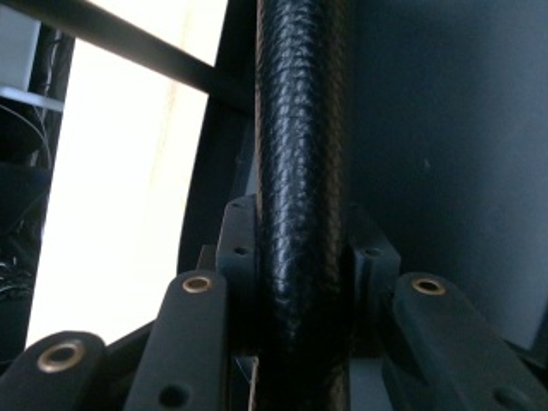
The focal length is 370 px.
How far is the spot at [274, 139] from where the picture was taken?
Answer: 83 mm.
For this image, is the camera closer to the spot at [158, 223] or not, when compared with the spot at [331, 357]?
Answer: No.
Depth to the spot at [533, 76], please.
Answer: 131 mm.
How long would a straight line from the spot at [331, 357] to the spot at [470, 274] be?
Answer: 84 mm.
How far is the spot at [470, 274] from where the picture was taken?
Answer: 139 mm.
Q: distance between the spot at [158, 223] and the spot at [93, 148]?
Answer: 100 mm.
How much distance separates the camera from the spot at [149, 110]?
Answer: 251 mm.
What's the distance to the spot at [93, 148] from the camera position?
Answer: 288 mm.
